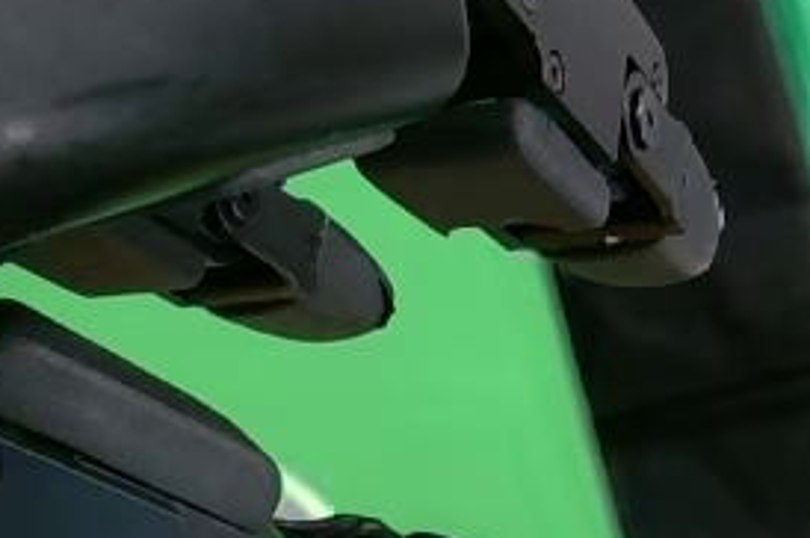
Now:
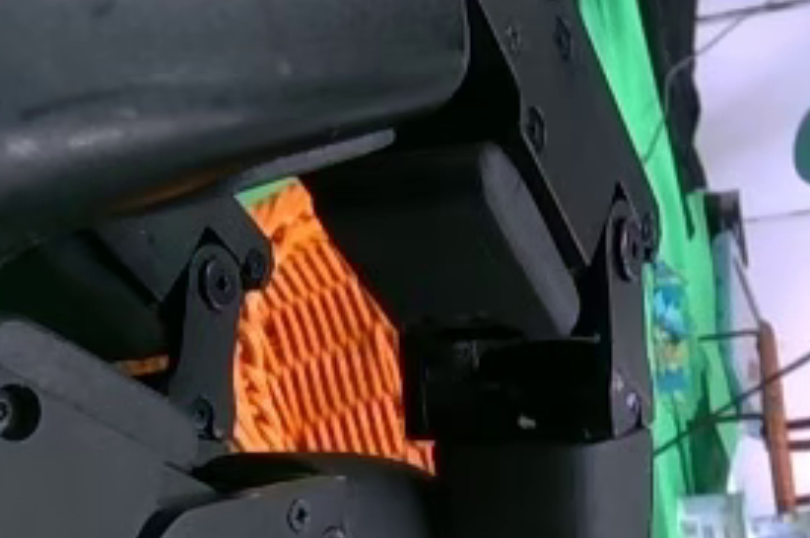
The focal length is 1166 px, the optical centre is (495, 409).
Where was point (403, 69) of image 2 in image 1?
on the gripper
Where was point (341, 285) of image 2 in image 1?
out of view
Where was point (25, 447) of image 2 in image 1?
on the gripper
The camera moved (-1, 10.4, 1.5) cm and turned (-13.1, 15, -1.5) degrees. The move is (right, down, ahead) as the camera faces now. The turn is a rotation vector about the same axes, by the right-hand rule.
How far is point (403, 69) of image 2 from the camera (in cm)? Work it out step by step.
Same point in image 1: it moves with the camera, so can't triangulate
Depth by eye: about 8.7 cm
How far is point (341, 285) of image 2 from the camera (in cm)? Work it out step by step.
Same point in image 1: out of view, so can't triangulate
Depth by eye: about 41.3 cm
